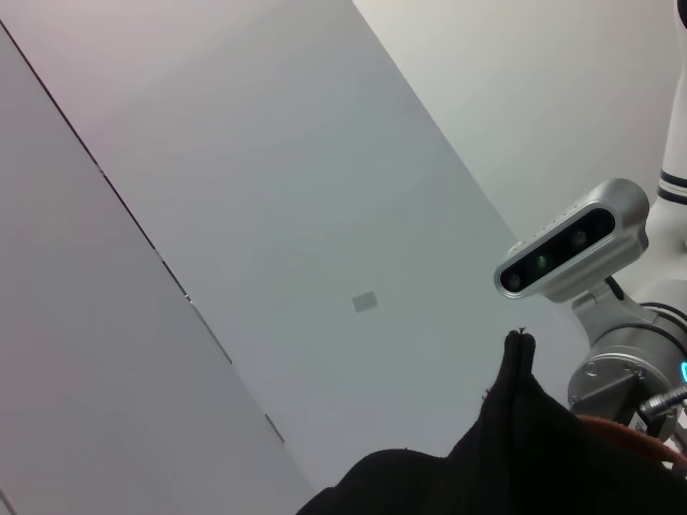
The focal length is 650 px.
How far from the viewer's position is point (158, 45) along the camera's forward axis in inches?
33.66

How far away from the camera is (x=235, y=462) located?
76.3 centimetres

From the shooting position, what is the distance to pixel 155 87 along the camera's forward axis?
2.814 ft

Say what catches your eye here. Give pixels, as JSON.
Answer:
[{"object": "bag", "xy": [515, 462]}]

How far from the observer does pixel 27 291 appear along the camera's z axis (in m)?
0.64

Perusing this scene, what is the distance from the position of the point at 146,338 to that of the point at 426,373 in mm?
347

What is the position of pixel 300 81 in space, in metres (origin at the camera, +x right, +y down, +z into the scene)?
(-0.046, -0.229, 0.834)

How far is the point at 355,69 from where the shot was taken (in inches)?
32.39

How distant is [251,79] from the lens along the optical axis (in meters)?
0.84

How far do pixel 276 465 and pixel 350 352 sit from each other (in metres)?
0.17

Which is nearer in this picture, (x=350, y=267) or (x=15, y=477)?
(x=15, y=477)

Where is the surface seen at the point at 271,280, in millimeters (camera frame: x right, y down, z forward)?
(-86, 26, 854)

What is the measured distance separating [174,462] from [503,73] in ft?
1.91

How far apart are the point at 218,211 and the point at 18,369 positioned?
34.6cm

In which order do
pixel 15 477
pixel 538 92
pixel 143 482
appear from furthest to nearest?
pixel 538 92 > pixel 143 482 > pixel 15 477

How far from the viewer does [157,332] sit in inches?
30.43

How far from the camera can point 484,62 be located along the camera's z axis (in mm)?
798
